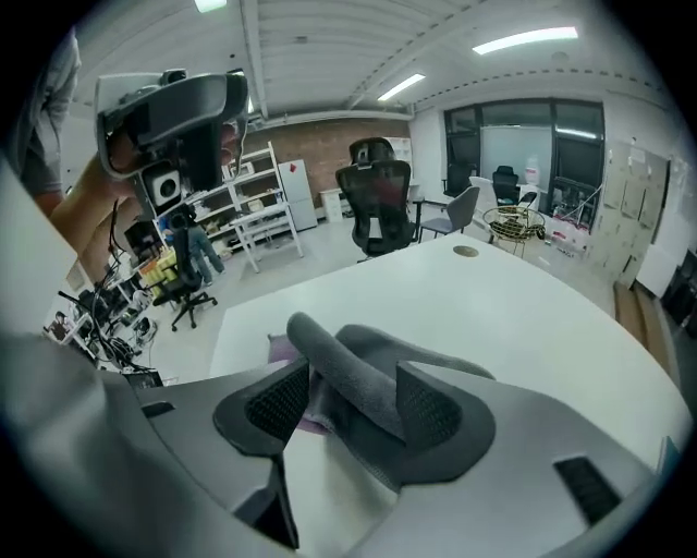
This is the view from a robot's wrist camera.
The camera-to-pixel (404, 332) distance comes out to 19.1 cm.
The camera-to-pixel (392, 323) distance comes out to 20.6 cm.
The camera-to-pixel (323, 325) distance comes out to 22.1 cm.
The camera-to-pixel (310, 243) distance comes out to 277.5 cm.
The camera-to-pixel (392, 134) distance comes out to 352.7 cm.
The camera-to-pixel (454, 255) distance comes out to 31.0 cm.
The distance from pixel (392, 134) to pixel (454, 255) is 518.8 cm.
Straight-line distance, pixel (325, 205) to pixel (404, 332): 386.4 cm.
